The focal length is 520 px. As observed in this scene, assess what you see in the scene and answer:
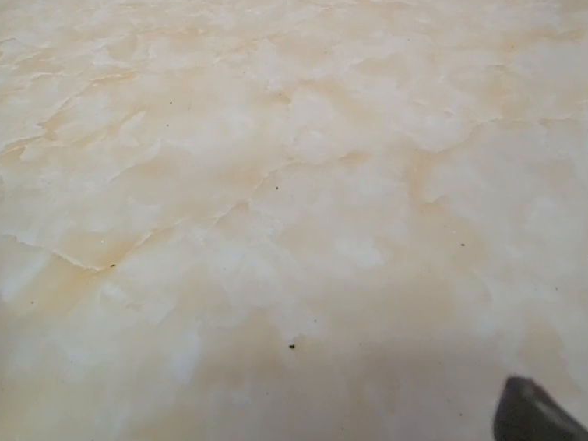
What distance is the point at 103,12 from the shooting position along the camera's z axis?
343 mm

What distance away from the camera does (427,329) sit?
0.208 meters

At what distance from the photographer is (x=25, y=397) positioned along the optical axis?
0.631ft

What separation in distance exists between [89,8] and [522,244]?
12.08 inches

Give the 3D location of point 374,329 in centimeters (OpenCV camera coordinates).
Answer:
(2.8, 3.5, 20.8)

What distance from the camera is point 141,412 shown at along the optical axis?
0.624 feet

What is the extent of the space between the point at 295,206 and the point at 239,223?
26mm

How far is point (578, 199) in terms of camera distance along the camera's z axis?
24.3 cm

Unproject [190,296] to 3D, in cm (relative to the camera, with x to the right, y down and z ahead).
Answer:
(-4.2, 2.7, 21.4)

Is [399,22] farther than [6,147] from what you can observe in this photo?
Yes

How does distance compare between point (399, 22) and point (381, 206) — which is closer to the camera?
point (381, 206)

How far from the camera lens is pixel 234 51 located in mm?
308

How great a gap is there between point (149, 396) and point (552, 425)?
0.456ft

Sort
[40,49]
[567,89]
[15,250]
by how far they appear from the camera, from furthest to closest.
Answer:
[40,49] → [567,89] → [15,250]

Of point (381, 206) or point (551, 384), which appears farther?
point (381, 206)

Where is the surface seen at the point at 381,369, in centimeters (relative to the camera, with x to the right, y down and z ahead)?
(2.9, 4.6, 19.9)

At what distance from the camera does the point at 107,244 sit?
0.228 m

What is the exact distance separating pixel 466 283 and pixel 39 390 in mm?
163

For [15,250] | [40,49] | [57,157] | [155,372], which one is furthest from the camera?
[40,49]

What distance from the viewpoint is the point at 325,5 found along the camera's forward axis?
0.338 m

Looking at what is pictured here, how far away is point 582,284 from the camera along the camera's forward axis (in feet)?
0.719

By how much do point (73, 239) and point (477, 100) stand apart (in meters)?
0.211

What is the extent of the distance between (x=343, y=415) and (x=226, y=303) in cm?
5.6
